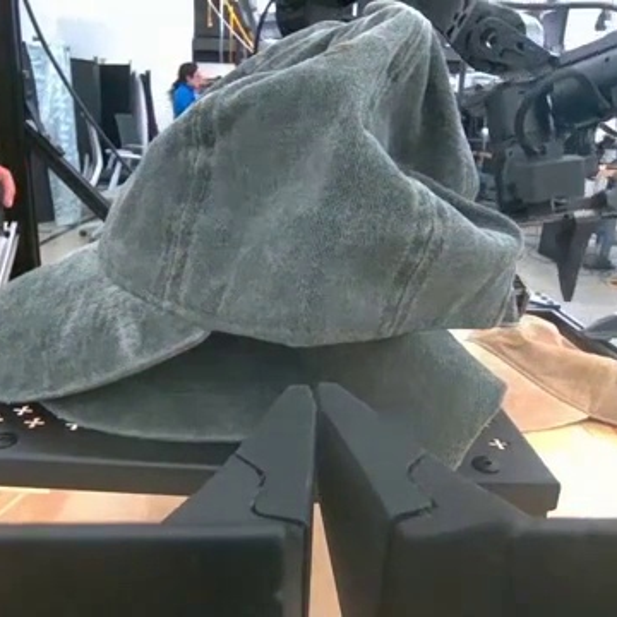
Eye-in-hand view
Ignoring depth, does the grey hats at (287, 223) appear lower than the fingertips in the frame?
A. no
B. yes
A
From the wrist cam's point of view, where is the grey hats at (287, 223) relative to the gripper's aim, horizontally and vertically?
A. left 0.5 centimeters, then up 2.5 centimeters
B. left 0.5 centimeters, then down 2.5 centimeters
A
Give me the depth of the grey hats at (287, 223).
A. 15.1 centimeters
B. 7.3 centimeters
A
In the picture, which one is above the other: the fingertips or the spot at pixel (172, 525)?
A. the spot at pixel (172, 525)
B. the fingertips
B
